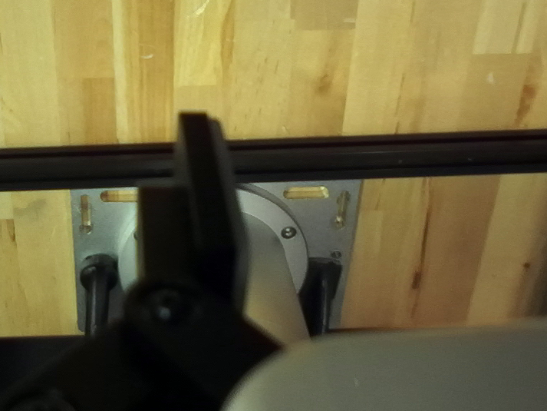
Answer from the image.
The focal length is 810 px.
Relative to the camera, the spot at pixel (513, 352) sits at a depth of 8.1 centimetres.
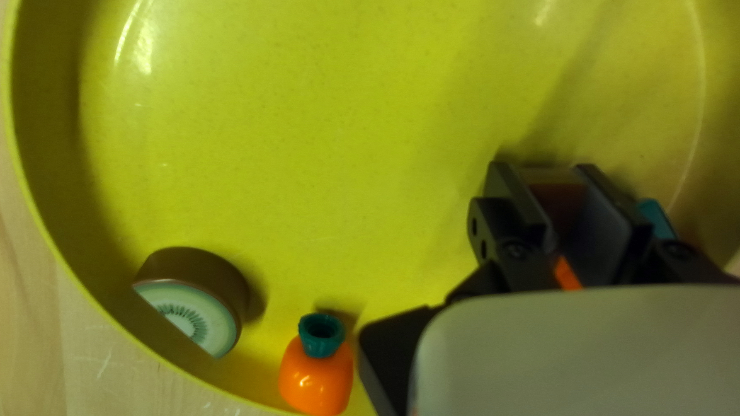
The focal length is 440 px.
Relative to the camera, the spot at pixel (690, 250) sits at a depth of 11.4 centimetres.
